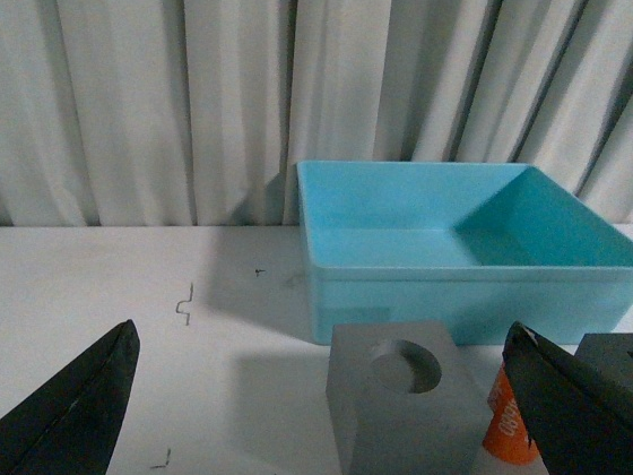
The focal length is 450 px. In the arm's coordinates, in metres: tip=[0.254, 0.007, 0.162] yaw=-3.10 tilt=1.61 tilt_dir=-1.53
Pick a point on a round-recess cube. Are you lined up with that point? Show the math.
Round-recess cube: at (401, 417)
Where the gripper would land if lowered vertically: below the image
Error right in the image ≈ 0.081 m
Error up in the image ≈ 0.116 m
Image right, in the arm's axes = (cos(yaw), sin(yaw)) = (cos(-3.10), sin(-3.10)) = (-0.999, -0.042)
Image up, in the arm's axes = (-sin(yaw), cos(yaw)) = (0.042, -0.999)
Move = error right × image right + error up × image up = 0.081 × (-0.999, -0.042) + 0.116 × (0.042, -0.999) = (-0.076, -0.119) m
Target = tip + move = (0.254, 0.007) + (-0.076, -0.119) = (0.178, -0.112) m
Length of the move = √((-0.076)² + (-0.119)²) = 0.141 m
Lined up (within 0.02 m)? 0.141 ≥ 0.02, so no
